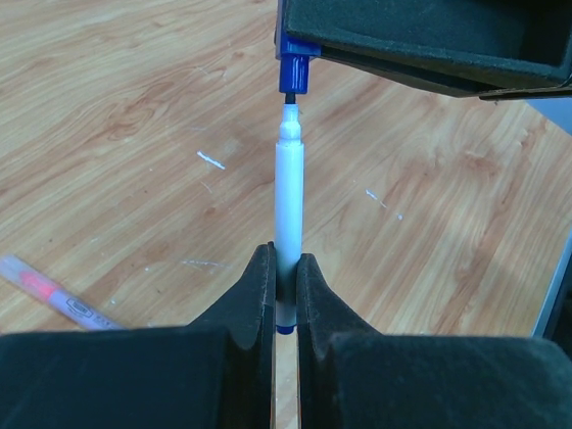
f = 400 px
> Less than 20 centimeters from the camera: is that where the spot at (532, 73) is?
yes
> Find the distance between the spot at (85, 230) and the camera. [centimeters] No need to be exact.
~27 centimeters
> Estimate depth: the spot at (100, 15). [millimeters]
~372 millimeters
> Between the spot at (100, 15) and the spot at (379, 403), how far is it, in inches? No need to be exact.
~17 inches
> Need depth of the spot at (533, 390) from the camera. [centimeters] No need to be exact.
~3 centimeters
